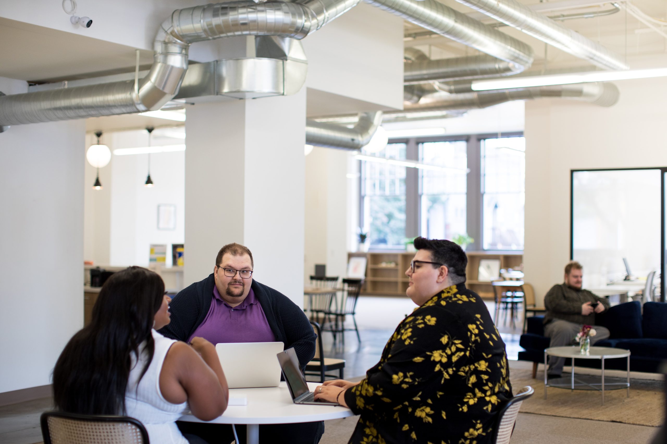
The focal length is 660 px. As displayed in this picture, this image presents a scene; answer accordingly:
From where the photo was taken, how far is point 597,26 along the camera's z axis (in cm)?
963

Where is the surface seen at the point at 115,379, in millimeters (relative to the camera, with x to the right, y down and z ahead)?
(-739, 537, 2250)

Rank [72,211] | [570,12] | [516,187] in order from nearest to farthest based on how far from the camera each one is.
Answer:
[72,211] < [570,12] < [516,187]

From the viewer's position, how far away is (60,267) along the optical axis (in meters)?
6.74

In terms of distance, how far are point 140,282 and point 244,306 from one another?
1212 mm

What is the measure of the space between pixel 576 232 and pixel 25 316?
294 inches

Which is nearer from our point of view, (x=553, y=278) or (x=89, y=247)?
(x=553, y=278)

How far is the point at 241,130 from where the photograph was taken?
569 cm

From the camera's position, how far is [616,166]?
9.60m

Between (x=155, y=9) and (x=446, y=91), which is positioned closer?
(x=155, y=9)

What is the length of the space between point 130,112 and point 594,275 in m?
7.17

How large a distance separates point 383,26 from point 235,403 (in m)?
5.72

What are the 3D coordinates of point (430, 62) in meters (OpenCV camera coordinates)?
(1.27, -2.08, 8.65)

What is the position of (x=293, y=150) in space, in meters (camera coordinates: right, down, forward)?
(-0.37, -0.66, 6.13)

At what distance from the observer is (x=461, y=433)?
8.31ft

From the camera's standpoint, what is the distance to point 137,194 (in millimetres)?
13492

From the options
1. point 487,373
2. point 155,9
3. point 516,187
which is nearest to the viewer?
point 487,373

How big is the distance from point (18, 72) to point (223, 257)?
392cm

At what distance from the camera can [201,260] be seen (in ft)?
19.2

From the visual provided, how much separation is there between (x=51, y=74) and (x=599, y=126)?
7432mm

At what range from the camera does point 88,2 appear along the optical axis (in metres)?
4.75

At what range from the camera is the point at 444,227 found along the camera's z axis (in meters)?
18.5

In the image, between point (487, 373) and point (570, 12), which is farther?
point (570, 12)
